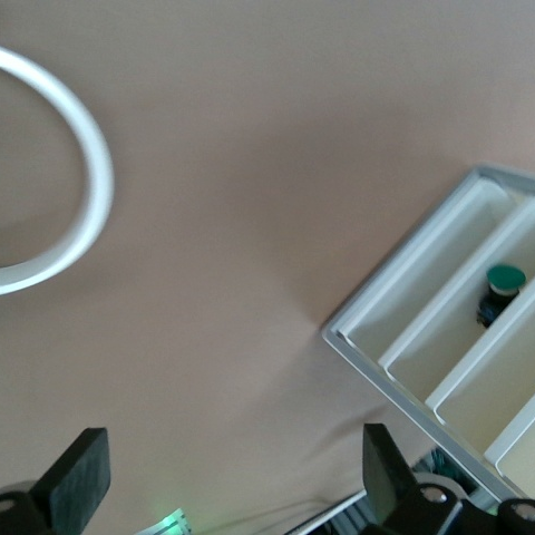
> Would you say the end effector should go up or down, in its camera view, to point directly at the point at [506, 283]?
Direction: up.
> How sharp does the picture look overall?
It is a little soft and grainy, though the main shapes are still clear.
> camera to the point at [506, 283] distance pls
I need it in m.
About 0.461 metres from the camera.
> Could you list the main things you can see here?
White ring, divided tray, green-topped dark object, black gripper parts, plain surface
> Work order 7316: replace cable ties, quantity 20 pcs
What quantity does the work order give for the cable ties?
20 pcs
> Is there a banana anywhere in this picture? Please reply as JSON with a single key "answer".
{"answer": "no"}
